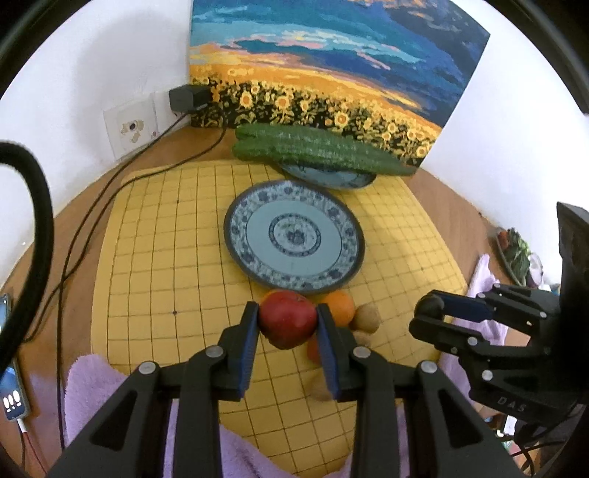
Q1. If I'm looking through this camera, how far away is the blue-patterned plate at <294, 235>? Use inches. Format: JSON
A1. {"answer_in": 9.3}

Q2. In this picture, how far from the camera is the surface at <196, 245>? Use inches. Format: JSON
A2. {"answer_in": 8.5}

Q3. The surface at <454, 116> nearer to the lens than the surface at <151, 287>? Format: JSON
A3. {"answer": false}

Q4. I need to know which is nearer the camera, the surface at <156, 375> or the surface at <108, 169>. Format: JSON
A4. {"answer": "surface at <156, 375>"}

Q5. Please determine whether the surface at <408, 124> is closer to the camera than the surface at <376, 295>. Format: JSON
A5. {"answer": false}

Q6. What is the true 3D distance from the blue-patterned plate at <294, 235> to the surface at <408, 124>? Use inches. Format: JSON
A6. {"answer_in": 13.4}

